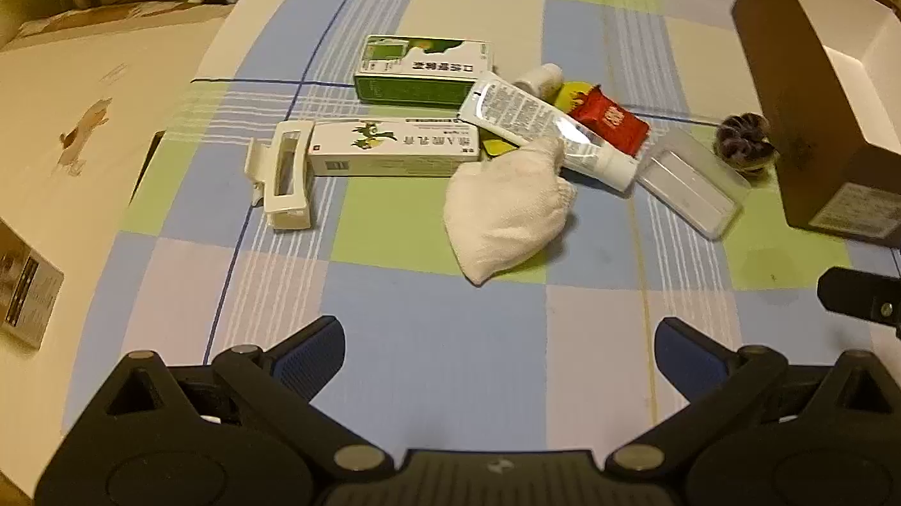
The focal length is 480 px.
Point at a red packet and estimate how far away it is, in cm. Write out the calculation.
Location: (602, 115)
Edges: (583, 100), (641, 144)
Size in pixels = sqrt((641 - 583)^2 + (144 - 100)^2) = 73 px
Physical size: about 6.2 cm
Distance = focal length * physical size / size in pixels = 480 * 6.2 / 73 = 40.8 cm
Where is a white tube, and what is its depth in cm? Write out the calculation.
Location: (495, 107)
Edges: (469, 93), (636, 169)
Size in pixels = sqrt((636 - 469)^2 + (169 - 93)^2) = 183 px
Physical size: about 14.1 cm
Distance = focal length * physical size / size in pixels = 480 * 14.1 / 183 = 37.0 cm
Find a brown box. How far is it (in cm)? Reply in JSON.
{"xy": [882, 156], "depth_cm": 27.5}
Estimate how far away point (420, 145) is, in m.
0.346
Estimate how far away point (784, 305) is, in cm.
32.7
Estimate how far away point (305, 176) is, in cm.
32.6
